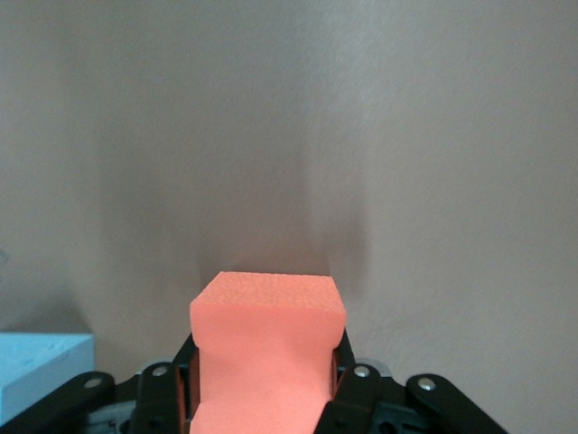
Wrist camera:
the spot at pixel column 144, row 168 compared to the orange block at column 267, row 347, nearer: the orange block at column 267, row 347
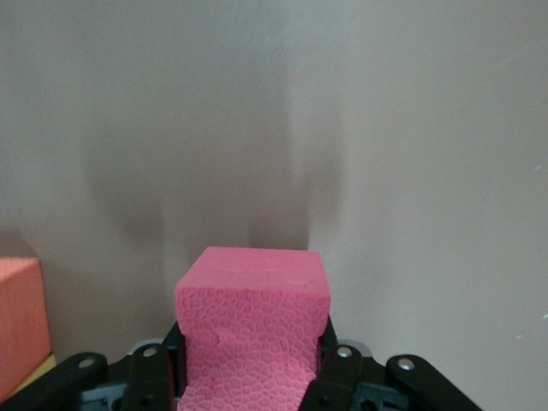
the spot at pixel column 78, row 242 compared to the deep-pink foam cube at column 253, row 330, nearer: the deep-pink foam cube at column 253, row 330
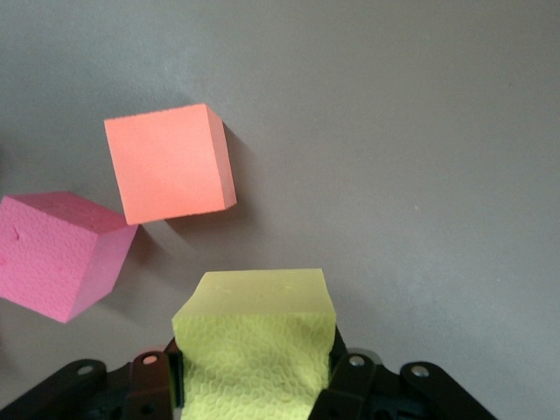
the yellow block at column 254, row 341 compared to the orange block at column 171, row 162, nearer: the yellow block
